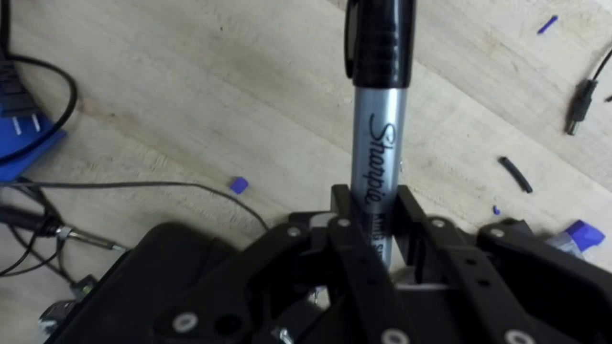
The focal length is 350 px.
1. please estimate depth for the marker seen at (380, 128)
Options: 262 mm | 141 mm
141 mm
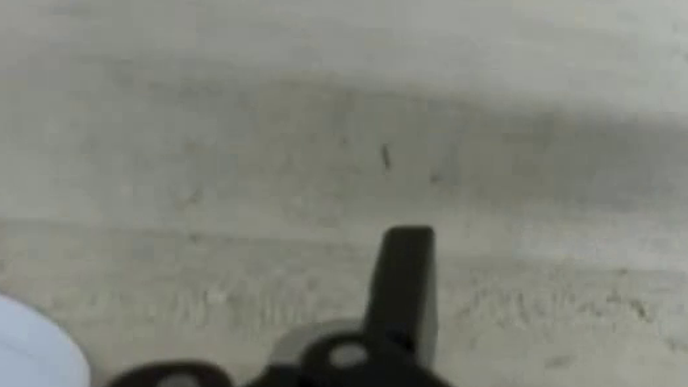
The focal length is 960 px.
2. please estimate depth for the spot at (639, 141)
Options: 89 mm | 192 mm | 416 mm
192 mm
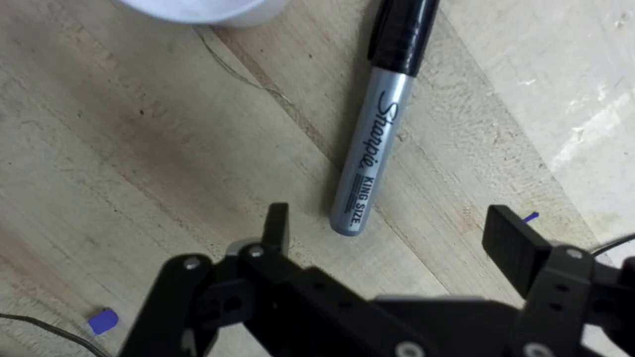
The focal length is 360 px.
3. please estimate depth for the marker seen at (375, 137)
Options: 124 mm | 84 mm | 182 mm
182 mm
